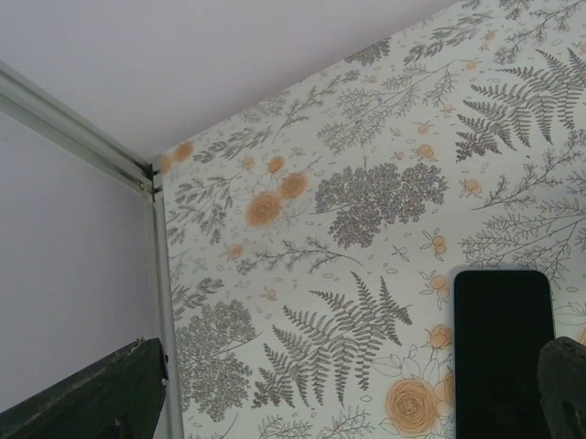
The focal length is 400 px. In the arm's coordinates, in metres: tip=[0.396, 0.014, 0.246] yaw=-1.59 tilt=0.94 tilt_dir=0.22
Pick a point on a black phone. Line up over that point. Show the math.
Black phone: pixel (504, 324)
Spot straight below the gripper: (448, 398)
Error right in the picture ≈ 0.048 m
Error up in the picture ≈ 0.049 m
Picture right, in the arm's axes = (cos(yaw), sin(yaw)) = (cos(-1.59), sin(-1.59)) = (-0.019, -1.000)
Picture up, in the arm's axes = (-sin(yaw), cos(yaw)) = (1.000, -0.019)
Move = error right × picture right + error up × picture up = 0.048 × (-0.019, -1.000) + 0.049 × (1.000, -0.019) = (0.048, -0.049) m
Target = tip + move = (0.396, 0.014) + (0.048, -0.049) = (0.444, -0.035) m
Distance to move = √(0.048² + (-0.049)²) = 0.069 m
Lined up before the move (within 0.02 m)? 0.069 ≥ 0.02, so no
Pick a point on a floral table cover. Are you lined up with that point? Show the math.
Floral table cover: pixel (507, 142)
Spot straight below the gripper: (448, 398)
Error right in the picture ≈ 0.079 m
Error up in the picture ≈ 0.213 m
Picture right, in the arm's axes = (cos(yaw), sin(yaw)) = (cos(-1.59), sin(-1.59)) = (-0.019, -1.000)
Picture up, in the arm's axes = (-sin(yaw), cos(yaw)) = (1.000, -0.019)
Move = error right × picture right + error up × picture up = 0.079 × (-0.019, -1.000) + 0.213 × (1.000, -0.019) = (0.211, -0.083) m
Target = tip + move = (0.396, 0.014) + (0.211, -0.083) = (0.607, -0.069) m
Distance to move = √(0.211² + (-0.083)²) = 0.227 m
Lined up (within 0.02 m)? 0.227 ≥ 0.02, so no
